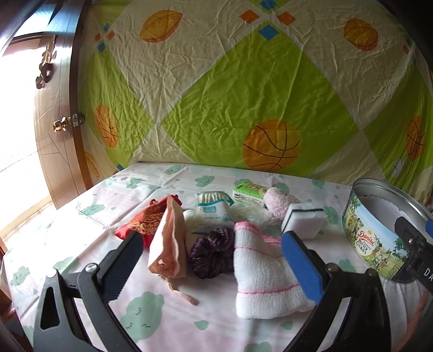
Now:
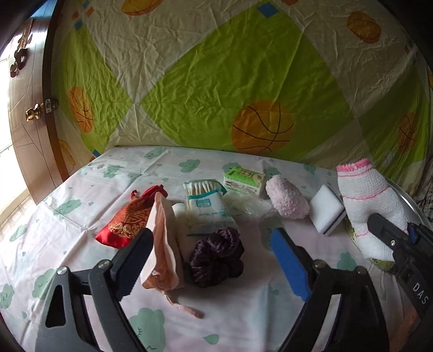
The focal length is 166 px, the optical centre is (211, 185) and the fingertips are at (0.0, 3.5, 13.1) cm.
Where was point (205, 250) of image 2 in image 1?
[204, 243]
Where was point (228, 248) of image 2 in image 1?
[223, 243]
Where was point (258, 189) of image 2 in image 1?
[262, 200]
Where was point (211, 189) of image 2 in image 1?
[218, 198]
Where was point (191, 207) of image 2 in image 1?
[199, 212]
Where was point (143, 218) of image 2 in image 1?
[158, 219]
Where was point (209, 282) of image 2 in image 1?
[206, 273]
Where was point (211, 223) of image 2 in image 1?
[213, 225]
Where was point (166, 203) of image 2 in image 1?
[177, 208]
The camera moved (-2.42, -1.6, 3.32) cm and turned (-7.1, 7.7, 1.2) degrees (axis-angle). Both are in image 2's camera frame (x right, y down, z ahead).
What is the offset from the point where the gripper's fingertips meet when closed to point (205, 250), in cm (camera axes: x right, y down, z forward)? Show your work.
Same point in image 1: (204, 243)
Lens distortion: small
With the camera's turn undone = (204, 243) rotated by (7.1, -7.7, -1.2) degrees = (183, 222)
Disparity in y = 222 - 250 = -28 px
Pixels from centre = 222 - 185 = 37 px
Depth = (focal length * move down - pixels from centre * move ahead) / disparity = (166 * (-1.6) - 37 * 3.32) / (-28) = (-265.6 - 122.84) / (-28) = -388.44 / (-28) = 13.9 cm
Right of the camera: about -0.5 cm
Down from the camera: about 5.8 cm
Offset = (right, down, depth) - fingertips = (-0.5, 5.8, 13.9) - (0.0, 3.5, 13.1) = (-0.5, 2.3, 0.8) cm
Between the fingers? no
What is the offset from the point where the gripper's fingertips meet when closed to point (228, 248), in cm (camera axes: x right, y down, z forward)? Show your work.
Same point in image 1: (223, 243)
Lens distortion: small
With the camera's turn undone = (223, 243) rotated by (7.1, -7.7, -1.2) degrees = (202, 221)
Disparity in y = 221 - 248 = -27 px
Pixels from centre = 221 - 185 = 36 px
Depth = (focal length * move down - pixels from centre * move ahead) / disparity = (166 * (-1.6) - 36 * 3.32) / (-27) = (-265.6 - 119.52) / (-27) = -385.12 / (-27) = 14.3 cm
Right of the camera: about 1.5 cm
Down from the camera: about 5.8 cm
Offset = (right, down, depth) - fingertips = (1.5, 5.8, 14.3) - (0.0, 3.5, 13.1) = (1.5, 2.3, 1.2) cm
Between the fingers? no
